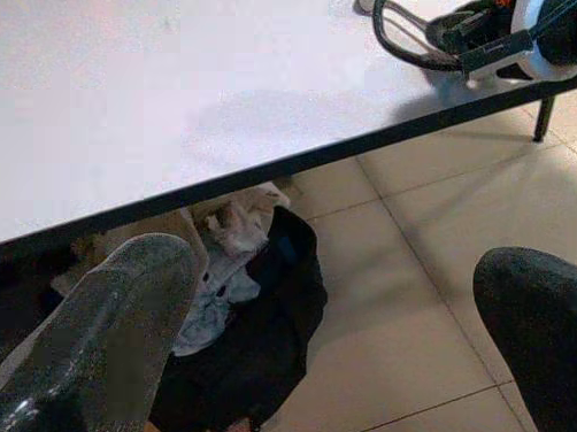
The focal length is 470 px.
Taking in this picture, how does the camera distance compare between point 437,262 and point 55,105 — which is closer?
point 55,105

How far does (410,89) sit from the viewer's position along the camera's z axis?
323mm

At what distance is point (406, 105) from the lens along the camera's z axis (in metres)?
0.31

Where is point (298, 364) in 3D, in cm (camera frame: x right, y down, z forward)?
(1.9, 27.9, 88.0)

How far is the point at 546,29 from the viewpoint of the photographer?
0.24 meters

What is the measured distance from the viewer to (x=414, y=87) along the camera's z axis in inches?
12.74

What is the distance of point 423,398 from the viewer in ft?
2.74

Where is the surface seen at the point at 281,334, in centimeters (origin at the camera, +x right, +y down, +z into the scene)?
(-1.3, 21.9, 86.5)

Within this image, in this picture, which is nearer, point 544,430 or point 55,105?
point 544,430

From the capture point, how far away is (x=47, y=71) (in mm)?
442

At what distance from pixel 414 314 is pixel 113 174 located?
764 mm

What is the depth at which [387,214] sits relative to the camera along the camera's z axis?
1.14m

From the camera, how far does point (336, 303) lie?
3.261 feet

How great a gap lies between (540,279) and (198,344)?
31.30 inches

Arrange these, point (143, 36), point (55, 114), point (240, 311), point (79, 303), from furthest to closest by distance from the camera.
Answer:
point (240, 311) > point (143, 36) > point (55, 114) > point (79, 303)

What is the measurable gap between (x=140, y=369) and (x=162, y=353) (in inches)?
0.50

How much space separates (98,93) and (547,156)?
1.13 m

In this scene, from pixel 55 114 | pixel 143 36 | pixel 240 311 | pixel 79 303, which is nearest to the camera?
pixel 79 303

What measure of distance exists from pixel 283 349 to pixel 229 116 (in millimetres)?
613

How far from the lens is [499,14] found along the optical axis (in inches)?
10.27

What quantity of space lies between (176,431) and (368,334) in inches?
15.78

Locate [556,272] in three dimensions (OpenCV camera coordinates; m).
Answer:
(0.044, 0.009, 0.077)

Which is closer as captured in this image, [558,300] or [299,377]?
[558,300]
